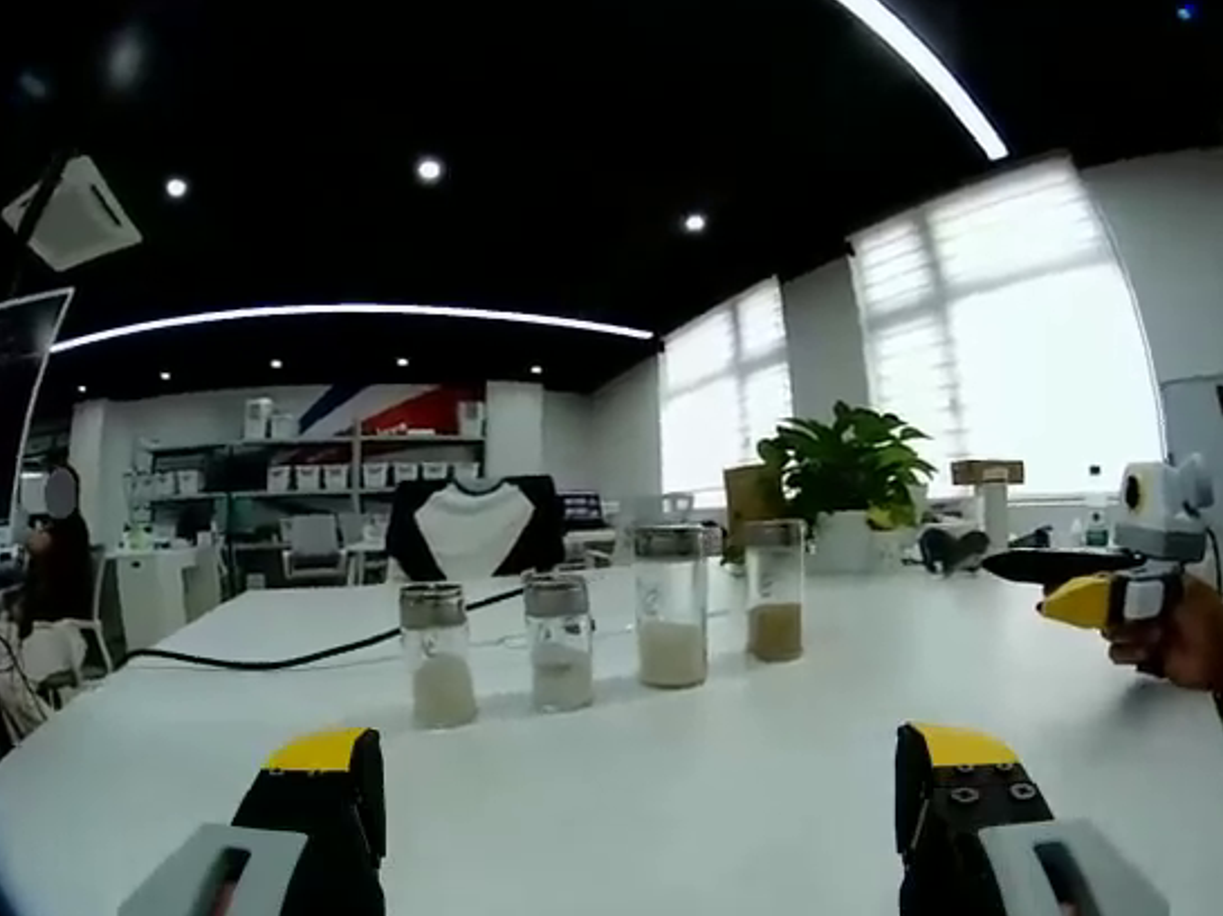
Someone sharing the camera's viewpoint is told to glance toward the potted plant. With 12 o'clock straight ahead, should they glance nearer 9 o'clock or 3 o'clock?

3 o'clock

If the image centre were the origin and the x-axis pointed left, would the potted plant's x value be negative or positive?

negative

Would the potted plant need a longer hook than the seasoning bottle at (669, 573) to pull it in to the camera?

yes

